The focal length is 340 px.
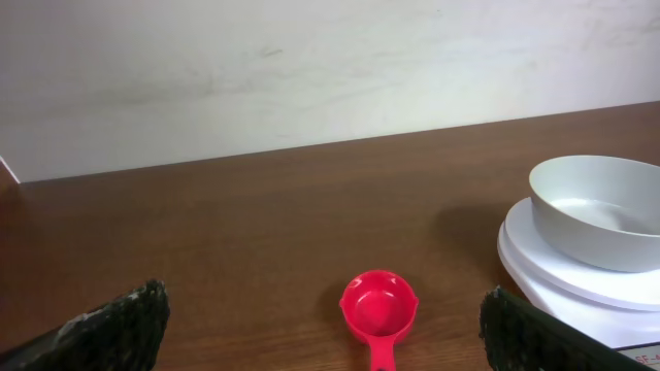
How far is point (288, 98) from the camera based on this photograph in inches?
22.97

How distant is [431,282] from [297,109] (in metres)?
0.393

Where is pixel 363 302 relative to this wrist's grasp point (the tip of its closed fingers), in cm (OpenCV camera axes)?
(2.9, 6.6, 19.1)

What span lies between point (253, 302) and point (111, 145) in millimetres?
470

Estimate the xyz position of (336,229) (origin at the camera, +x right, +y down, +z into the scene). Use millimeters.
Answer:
(7, 51, 398)

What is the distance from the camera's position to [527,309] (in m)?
0.078

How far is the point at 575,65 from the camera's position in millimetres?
589

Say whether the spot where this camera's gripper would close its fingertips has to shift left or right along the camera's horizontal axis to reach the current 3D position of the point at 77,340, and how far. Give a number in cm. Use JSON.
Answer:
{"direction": "left", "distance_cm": 4.8}

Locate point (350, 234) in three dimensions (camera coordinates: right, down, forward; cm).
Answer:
(2.2, 5.6, 38.7)

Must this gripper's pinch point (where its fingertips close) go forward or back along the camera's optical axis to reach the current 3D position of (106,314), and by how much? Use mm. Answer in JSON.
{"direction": "back", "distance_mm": 23}

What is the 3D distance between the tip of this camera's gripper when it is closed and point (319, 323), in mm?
211

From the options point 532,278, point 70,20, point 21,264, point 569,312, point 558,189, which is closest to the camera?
point 569,312

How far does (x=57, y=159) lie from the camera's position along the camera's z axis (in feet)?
1.997

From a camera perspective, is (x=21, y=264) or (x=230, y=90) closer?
(x=21, y=264)

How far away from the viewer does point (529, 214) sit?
321mm

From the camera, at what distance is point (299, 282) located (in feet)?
1.087

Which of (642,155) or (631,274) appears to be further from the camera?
(642,155)

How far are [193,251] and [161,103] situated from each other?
31.5 centimetres

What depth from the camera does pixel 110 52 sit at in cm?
52.8

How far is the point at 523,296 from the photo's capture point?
0.948ft

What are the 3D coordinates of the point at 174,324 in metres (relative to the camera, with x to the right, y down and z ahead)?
(-0.142, 0.125, 0.302)

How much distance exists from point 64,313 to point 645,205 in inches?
21.58

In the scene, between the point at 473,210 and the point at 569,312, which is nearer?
the point at 569,312

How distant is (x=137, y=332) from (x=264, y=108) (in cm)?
54.1

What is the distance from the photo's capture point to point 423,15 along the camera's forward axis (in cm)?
53.3

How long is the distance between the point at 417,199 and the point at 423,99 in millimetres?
246

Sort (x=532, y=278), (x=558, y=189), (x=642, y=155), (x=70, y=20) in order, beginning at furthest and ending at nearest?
(x=70, y=20), (x=642, y=155), (x=558, y=189), (x=532, y=278)
